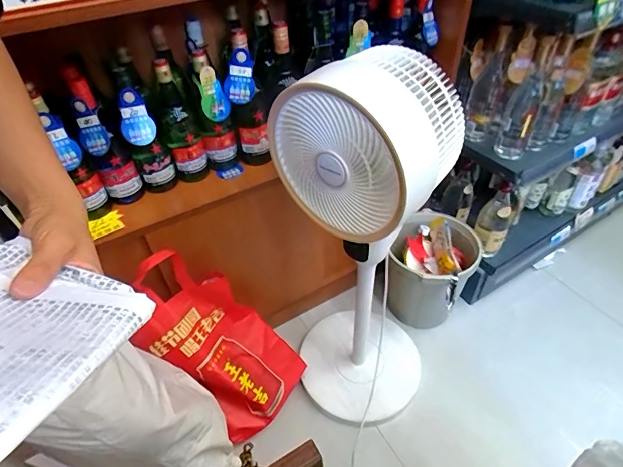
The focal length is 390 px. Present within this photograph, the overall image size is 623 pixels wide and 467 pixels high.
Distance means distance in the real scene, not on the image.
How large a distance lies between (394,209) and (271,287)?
74.8 cm

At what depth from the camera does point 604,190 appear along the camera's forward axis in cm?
137.8

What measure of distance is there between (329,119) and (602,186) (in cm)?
128.6

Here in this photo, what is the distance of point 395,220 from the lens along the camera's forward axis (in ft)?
1.75

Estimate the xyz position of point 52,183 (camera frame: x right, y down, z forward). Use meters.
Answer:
(-0.239, -0.046, 0.361)

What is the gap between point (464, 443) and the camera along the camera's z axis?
1078 millimetres

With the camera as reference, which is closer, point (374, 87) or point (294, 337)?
point (374, 87)

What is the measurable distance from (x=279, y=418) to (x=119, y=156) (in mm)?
743

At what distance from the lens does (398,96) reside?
1.689ft

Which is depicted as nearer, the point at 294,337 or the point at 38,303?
the point at 38,303

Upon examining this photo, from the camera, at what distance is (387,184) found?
50.6cm

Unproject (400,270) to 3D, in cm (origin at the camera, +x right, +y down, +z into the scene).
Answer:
(23.6, 9.7, 103.5)

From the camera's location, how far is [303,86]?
512 millimetres

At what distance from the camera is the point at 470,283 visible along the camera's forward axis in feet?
3.90

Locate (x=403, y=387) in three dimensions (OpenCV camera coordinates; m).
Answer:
(0.243, 0.407, 1.037)

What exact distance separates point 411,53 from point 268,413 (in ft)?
2.67

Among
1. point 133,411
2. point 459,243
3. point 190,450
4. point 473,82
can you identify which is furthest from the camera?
point 459,243

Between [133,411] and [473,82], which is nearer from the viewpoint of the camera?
[133,411]

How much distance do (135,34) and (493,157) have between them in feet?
2.95

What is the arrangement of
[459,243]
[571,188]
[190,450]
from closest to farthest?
[190,450]
[459,243]
[571,188]

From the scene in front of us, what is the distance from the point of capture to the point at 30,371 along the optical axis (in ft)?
0.71

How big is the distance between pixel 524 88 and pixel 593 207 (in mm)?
690

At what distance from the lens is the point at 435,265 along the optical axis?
1.08m
